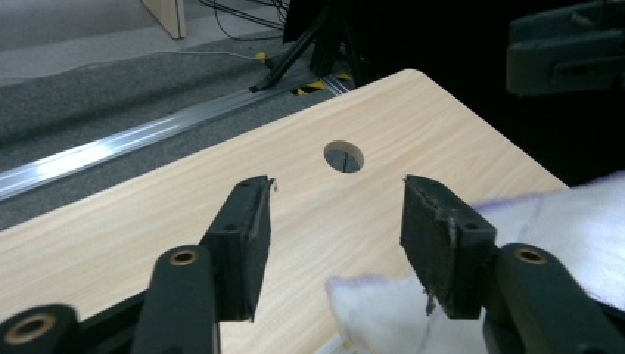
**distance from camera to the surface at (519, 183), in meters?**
0.419 meters

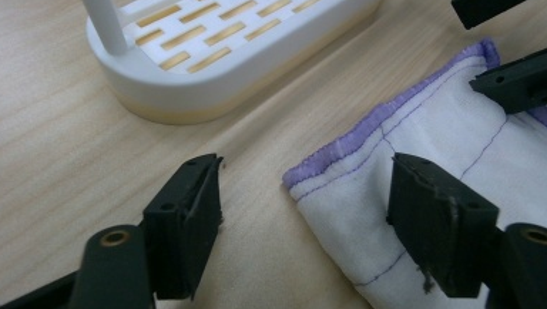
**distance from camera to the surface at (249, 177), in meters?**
0.120 meters

